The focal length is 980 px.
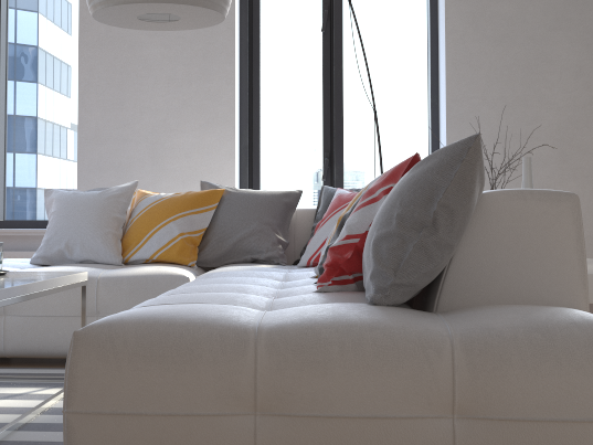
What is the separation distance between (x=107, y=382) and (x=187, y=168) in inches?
160

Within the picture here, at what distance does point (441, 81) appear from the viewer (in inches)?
247

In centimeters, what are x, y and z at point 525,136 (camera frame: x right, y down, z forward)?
(139, -53, 604)

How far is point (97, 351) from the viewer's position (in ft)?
6.85

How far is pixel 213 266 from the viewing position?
489cm

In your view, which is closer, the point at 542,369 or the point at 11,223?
the point at 542,369

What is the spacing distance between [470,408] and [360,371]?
238 millimetres

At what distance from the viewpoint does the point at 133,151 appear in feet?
20.0

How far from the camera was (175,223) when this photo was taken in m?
4.84

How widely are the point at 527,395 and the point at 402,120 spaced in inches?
181

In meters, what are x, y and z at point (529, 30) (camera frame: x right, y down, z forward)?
(1.43, -1.18, 6.04)

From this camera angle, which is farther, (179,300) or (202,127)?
(202,127)

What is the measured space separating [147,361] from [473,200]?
902mm

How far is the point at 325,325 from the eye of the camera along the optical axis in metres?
2.13

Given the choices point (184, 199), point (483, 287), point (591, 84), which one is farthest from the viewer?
point (591, 84)

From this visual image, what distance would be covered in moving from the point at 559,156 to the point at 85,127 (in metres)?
2.93

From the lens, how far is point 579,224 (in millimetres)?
2577

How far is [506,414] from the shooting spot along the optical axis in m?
2.06

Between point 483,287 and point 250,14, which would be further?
point 250,14

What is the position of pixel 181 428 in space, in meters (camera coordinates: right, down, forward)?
(-0.24, 0.43, 2.07)

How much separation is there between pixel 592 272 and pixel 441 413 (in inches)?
37.2

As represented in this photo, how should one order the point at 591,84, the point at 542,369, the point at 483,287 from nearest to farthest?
1. the point at 542,369
2. the point at 483,287
3. the point at 591,84

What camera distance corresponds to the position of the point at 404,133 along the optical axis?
652cm
